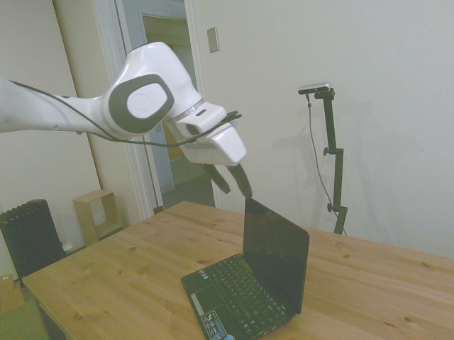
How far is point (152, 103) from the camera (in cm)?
45.7
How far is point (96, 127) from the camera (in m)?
0.523
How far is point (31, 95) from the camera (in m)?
0.449
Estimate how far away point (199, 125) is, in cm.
48.2
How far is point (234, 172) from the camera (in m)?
0.553
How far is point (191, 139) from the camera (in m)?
0.551
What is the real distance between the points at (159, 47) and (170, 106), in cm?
10.4
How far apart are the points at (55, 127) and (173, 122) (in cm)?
20.1
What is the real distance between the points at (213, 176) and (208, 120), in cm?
18.4
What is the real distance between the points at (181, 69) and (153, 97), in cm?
9.0
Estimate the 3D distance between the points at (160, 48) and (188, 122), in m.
0.136
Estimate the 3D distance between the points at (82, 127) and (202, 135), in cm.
22.2
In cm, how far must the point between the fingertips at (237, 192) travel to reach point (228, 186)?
4.1
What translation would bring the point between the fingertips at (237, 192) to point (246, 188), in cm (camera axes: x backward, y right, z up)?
4.9, 1.7, 1.3
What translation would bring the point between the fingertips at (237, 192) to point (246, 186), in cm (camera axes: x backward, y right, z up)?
5.0, 1.7, 1.6
